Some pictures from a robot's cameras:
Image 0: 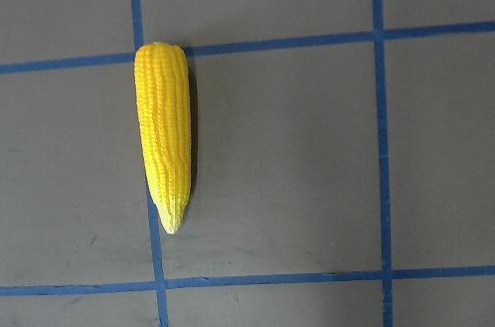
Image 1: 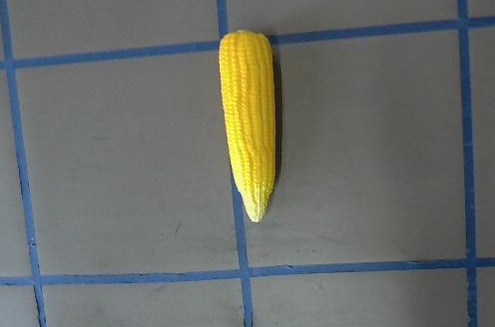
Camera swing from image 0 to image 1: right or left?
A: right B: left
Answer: B
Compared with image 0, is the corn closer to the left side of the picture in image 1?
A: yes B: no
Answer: B
